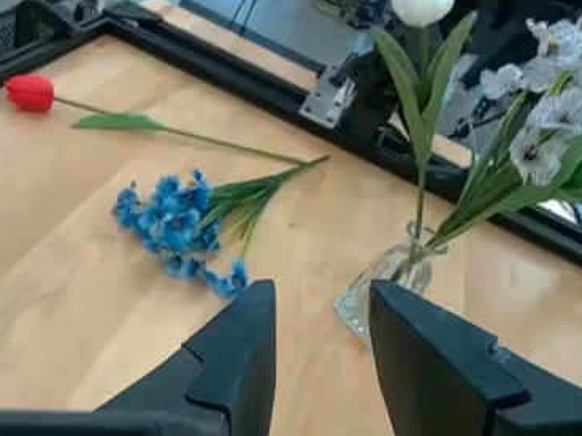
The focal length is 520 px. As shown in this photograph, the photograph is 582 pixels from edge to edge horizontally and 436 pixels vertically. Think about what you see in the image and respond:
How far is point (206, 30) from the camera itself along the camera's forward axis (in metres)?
0.793

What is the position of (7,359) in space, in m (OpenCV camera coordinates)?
(-0.189, 0.094, 0.332)

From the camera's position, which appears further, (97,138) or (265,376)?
(97,138)

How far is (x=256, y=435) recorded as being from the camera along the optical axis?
0.079 m

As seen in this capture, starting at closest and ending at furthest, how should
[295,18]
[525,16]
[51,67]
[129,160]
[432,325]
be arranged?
[432,325], [525,16], [129,160], [51,67], [295,18]

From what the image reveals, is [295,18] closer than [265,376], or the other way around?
[265,376]

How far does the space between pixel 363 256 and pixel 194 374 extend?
1.594ft

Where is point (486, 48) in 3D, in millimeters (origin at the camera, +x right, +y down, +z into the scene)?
(150, -131, 400)

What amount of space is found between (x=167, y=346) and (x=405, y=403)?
325 millimetres

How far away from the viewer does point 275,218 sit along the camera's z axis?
1.760 feet

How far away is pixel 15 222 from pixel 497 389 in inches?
16.93

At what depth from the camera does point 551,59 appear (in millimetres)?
284

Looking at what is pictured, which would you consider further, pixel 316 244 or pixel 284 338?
pixel 316 244

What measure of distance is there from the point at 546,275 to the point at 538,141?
40.8 centimetres

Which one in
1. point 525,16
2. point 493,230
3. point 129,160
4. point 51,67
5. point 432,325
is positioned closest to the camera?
point 432,325

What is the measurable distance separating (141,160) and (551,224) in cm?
54.6

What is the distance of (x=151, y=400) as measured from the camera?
0.060 meters

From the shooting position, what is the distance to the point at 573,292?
25.26 inches

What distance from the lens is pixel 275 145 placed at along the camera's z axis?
635 millimetres

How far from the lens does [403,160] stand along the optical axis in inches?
26.82

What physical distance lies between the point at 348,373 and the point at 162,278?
174 millimetres

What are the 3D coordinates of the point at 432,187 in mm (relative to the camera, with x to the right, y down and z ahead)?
(186, -40, 688)

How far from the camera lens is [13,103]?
514 mm
